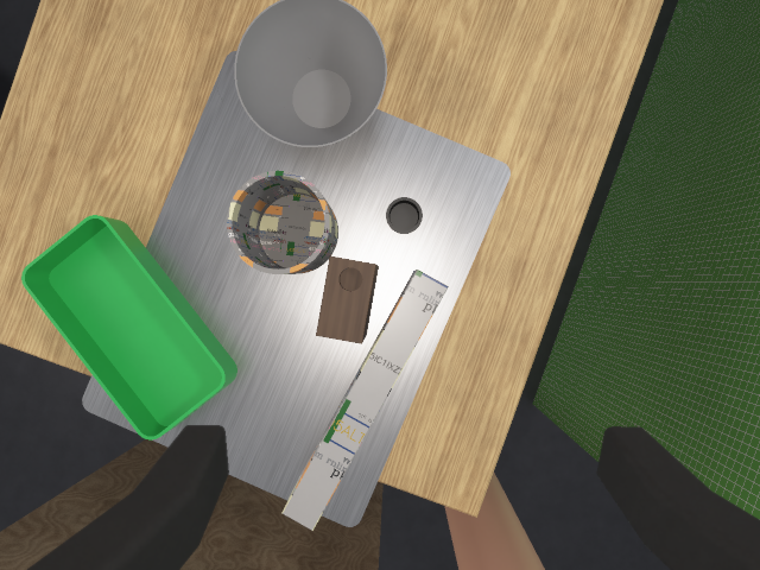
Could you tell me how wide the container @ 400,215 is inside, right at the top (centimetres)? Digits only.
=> 2.7
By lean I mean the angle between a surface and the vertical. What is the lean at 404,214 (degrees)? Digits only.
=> 90
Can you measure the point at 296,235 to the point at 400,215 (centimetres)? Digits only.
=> 9.9
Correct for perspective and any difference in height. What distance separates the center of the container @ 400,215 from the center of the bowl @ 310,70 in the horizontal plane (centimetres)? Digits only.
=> 13.3
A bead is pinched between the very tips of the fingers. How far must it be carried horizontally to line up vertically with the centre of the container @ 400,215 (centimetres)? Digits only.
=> 9.2
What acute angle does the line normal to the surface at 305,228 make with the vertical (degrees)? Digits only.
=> 0
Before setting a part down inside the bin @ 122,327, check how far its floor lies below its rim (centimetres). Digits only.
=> 3.0
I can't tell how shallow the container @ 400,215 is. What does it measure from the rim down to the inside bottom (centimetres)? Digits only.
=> 1.1
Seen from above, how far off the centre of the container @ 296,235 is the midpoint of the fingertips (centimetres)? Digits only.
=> 12.3
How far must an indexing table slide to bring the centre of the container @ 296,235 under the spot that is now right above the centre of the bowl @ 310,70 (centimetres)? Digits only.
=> 12.5
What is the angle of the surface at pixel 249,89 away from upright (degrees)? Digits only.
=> 24
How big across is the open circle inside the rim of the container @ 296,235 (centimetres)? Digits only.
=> 7.3
